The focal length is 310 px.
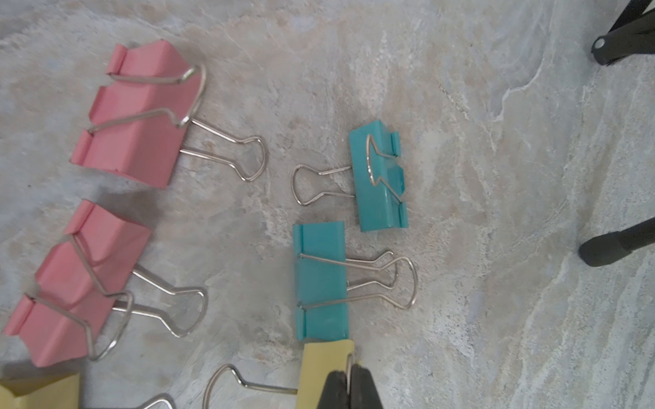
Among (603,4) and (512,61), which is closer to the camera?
(512,61)

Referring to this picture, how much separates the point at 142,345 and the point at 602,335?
0.949 feet

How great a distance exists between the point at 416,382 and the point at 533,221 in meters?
0.127

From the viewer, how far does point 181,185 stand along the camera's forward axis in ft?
0.473

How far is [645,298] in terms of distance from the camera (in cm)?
22.7

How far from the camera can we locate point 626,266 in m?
0.224

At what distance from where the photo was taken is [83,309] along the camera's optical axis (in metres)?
0.115

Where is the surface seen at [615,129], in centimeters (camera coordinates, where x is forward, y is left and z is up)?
(23.5, -23.4, 5.7)

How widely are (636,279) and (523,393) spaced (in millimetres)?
138

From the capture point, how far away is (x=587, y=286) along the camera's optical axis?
210 mm

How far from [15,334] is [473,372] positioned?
0.700 feet

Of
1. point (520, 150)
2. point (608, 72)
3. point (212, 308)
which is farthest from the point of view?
point (608, 72)

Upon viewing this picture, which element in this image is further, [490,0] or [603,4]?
[603,4]

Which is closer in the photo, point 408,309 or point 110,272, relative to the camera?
point 110,272

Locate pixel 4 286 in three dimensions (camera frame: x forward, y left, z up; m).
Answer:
(0.124, 0.122, -0.029)

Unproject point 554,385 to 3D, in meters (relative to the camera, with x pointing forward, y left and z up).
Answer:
(0.193, -0.150, -0.112)

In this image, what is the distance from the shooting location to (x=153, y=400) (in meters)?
0.132

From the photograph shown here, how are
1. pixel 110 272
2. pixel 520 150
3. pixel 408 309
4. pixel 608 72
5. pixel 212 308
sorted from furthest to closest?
1. pixel 608 72
2. pixel 520 150
3. pixel 408 309
4. pixel 212 308
5. pixel 110 272

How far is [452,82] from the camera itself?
0.635ft

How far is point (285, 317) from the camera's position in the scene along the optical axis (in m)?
0.151

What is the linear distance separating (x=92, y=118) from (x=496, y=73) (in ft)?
0.755

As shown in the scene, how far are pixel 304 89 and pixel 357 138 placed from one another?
37mm

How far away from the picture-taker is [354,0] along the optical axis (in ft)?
0.589
